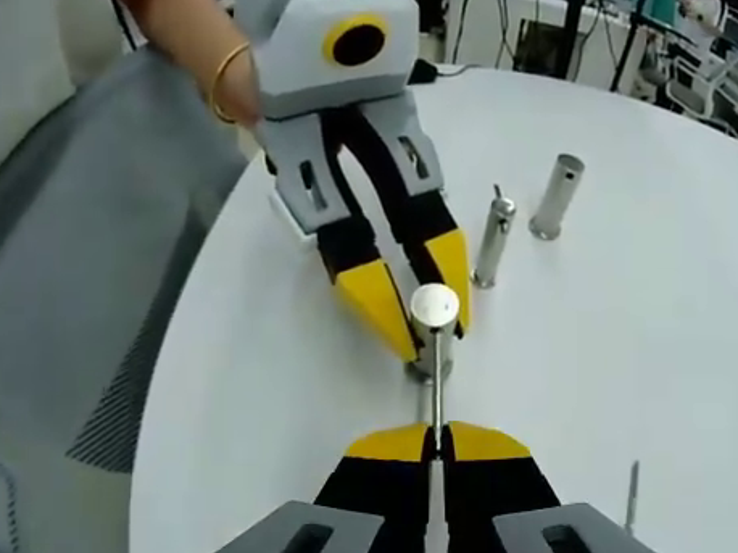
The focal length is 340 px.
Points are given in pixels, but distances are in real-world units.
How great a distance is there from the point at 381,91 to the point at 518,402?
180mm

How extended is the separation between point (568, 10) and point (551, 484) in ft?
2.923

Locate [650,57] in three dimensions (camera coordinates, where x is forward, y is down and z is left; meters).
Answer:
(1.252, -1.422, -1.683)

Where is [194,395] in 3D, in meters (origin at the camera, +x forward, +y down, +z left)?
(0.183, 0.072, 0.111)

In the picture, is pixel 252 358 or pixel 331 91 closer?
pixel 331 91

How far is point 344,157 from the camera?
0.308m

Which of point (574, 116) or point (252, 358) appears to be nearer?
point (252, 358)

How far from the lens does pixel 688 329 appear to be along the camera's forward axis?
16.7 centimetres

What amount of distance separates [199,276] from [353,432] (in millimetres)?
161

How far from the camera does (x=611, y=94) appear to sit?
1.335 feet

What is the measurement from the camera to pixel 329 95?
0.145 m

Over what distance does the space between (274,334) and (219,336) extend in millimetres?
40

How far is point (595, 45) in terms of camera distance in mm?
1271

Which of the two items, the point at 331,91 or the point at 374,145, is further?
the point at 374,145

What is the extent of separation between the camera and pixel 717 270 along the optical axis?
191 mm

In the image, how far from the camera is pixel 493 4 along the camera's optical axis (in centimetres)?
135.8

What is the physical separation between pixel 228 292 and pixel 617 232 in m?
0.309

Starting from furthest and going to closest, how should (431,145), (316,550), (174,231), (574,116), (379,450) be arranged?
1. (574,116)
2. (174,231)
3. (431,145)
4. (379,450)
5. (316,550)

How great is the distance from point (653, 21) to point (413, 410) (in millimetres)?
1951

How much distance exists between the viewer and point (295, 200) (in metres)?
0.143

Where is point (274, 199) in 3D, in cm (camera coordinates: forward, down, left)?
(14.5, -3.4, 4.2)

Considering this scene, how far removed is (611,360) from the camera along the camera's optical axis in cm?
16.8

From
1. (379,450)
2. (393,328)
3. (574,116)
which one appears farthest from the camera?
(574,116)
